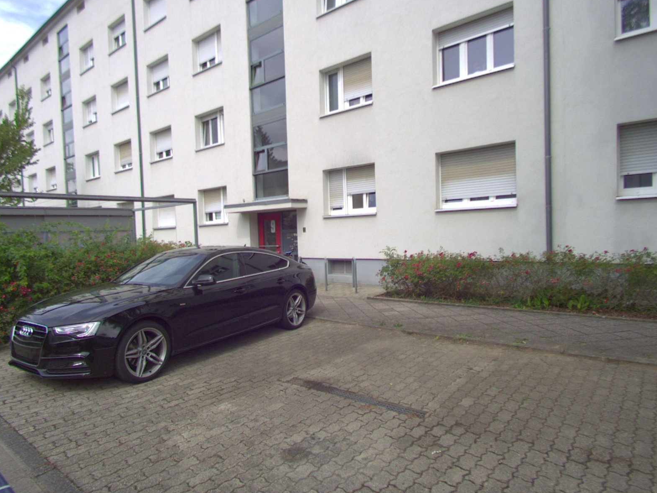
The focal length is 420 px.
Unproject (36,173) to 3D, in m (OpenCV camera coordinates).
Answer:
(-19.45, -4.71, 26.51)

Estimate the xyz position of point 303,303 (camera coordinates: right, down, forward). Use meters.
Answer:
(-0.42, 0.92, 6.97)

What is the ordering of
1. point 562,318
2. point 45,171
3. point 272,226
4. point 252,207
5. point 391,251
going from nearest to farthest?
point 562,318 < point 391,251 < point 252,207 < point 272,226 < point 45,171

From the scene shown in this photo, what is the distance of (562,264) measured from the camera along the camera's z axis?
26.2 feet

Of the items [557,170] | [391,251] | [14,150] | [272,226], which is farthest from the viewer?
[14,150]

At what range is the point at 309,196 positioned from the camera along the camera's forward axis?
12.4 m

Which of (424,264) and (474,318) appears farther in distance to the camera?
(424,264)

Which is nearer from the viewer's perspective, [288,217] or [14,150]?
[288,217]

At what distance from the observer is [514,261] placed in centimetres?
912

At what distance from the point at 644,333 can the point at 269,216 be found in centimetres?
1031

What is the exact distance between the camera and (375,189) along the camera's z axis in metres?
11.3

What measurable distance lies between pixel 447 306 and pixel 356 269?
2.48 metres

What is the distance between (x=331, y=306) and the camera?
887 cm

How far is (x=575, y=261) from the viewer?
26.1 ft

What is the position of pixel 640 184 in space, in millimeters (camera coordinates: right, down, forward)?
(5782, -1114, 8215)

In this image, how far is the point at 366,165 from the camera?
36.7ft

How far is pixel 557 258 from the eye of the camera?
8.58 m

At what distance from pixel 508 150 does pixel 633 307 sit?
3793mm

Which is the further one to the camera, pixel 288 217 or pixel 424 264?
pixel 288 217

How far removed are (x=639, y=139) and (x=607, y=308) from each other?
10.2ft

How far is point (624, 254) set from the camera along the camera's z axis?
26.4 ft

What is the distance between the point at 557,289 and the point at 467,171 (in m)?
3.43

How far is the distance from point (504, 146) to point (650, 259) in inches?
131
